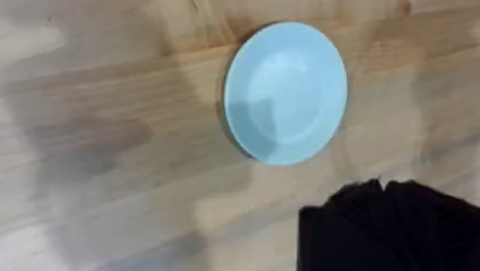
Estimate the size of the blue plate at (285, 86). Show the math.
Physical size: about 11.4 cm
Edges: (285, 23), (285, 163)
Apparent size = 163 - 23 = 140 px
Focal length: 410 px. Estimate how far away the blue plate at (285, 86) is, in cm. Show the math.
Depth = focal length * physical size / apparent size = 410 * 11.4 / 140 = 33.4 cm
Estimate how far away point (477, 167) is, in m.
0.51
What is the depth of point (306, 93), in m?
0.35
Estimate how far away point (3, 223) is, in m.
0.26
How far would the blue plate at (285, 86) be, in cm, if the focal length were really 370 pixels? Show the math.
Depth = focal length * physical size / apparent size = 370 * 11.4 / 140 = 30.1 cm
